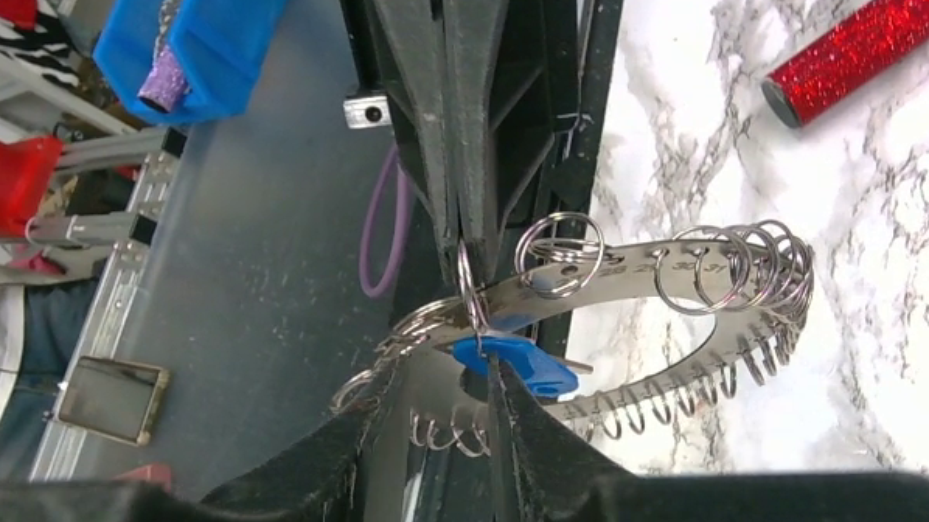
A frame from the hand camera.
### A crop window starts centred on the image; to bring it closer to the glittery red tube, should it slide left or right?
Right

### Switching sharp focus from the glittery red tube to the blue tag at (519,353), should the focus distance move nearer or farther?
Nearer

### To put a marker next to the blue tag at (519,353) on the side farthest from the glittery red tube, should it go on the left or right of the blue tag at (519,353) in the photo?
Left

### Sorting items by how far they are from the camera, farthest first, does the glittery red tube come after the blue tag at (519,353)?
No

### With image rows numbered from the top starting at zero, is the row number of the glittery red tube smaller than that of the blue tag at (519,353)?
Yes

